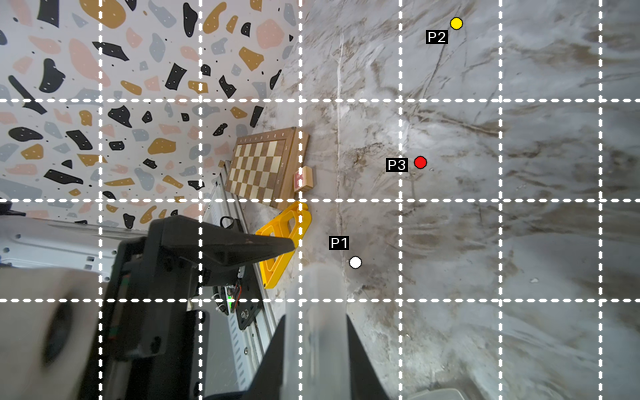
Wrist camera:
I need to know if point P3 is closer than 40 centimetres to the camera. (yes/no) yes
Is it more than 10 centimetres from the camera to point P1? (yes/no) yes
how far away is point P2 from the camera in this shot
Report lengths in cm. roughly 21.9 centimetres
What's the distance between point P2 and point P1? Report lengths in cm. roughly 24.7 centimetres
